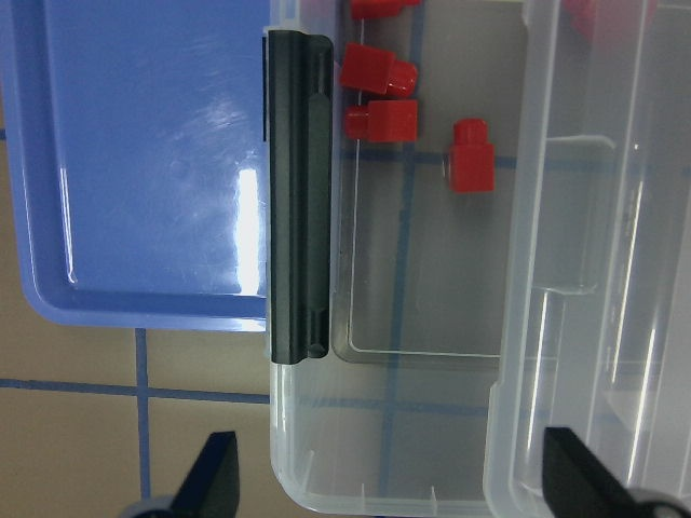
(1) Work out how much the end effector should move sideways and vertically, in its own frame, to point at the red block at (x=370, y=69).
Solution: right: 0.1 in, up: 6.9 in
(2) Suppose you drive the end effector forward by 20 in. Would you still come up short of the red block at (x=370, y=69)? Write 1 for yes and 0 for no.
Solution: 0
